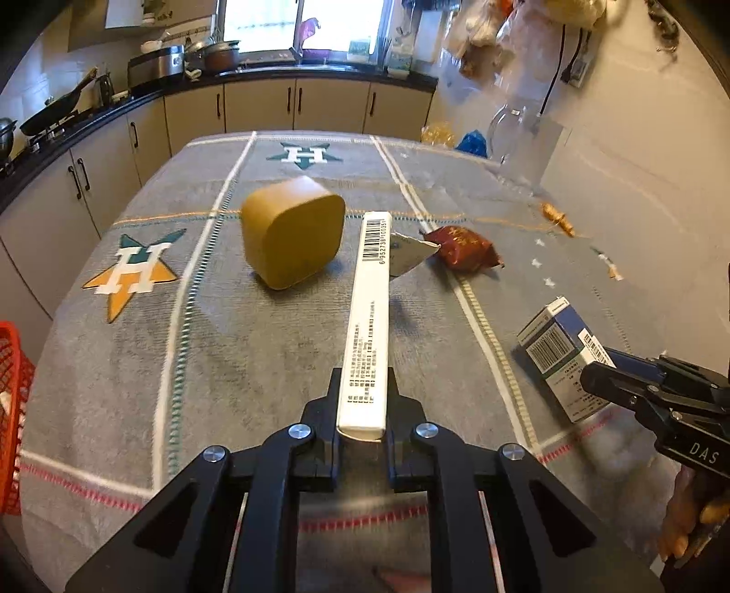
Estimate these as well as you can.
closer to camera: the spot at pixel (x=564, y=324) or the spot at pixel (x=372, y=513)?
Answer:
the spot at pixel (x=372, y=513)
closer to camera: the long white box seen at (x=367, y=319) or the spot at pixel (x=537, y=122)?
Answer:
the long white box seen at (x=367, y=319)
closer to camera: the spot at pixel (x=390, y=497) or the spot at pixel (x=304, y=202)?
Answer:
the spot at pixel (x=390, y=497)
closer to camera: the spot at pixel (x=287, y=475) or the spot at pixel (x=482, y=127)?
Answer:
the spot at pixel (x=287, y=475)
